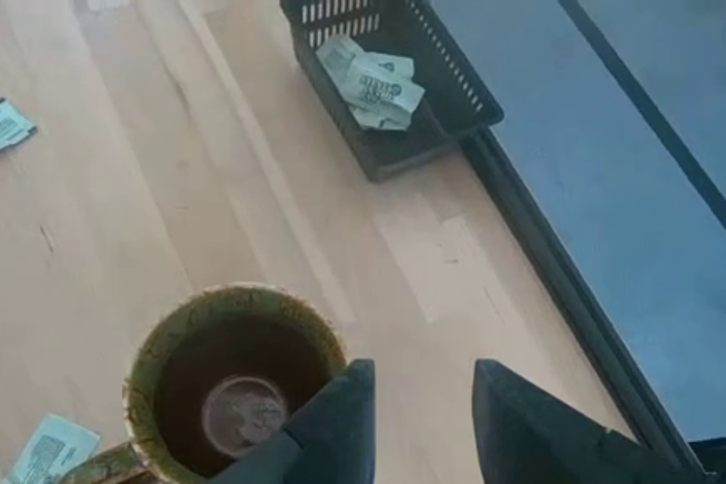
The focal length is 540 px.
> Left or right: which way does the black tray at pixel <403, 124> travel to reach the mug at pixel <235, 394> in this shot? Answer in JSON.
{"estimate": "left"}
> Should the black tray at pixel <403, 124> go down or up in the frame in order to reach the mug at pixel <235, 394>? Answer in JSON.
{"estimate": "down"}
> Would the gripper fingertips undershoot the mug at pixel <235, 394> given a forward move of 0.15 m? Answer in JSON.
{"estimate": true}
